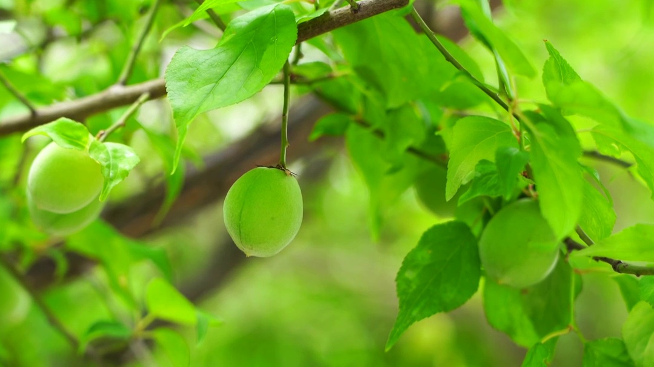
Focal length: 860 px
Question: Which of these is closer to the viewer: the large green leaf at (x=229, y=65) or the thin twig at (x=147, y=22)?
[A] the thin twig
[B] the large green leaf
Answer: [B] the large green leaf

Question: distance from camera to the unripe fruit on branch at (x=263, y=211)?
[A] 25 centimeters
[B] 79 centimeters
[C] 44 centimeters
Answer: [A] 25 centimeters

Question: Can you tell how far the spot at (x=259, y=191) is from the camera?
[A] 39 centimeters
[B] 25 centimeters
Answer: [B] 25 centimeters

